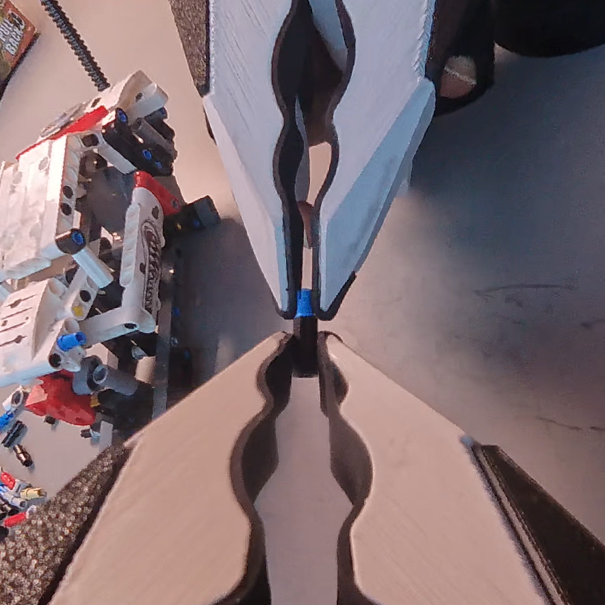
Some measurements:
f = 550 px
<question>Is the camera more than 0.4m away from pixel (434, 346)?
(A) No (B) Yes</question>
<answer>A</answer>
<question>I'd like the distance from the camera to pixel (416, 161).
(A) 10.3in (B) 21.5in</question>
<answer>A</answer>
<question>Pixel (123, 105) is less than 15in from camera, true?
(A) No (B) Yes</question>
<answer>B</answer>
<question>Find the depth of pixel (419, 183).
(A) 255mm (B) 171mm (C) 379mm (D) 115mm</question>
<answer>A</answer>
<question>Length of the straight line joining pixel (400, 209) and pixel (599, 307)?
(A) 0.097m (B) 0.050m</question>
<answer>A</answer>
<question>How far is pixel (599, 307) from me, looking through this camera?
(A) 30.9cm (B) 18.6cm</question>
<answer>B</answer>
